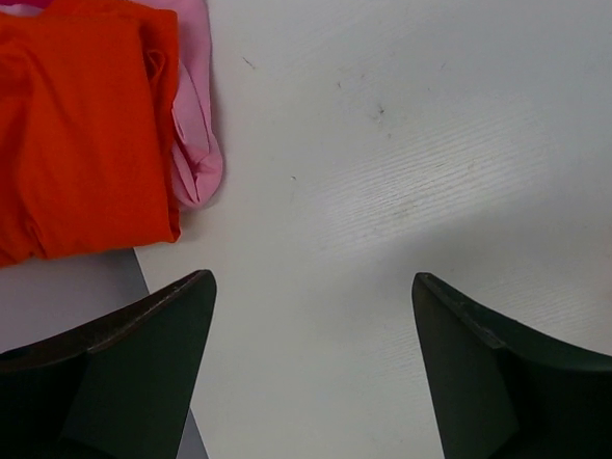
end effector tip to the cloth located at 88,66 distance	284 millimeters
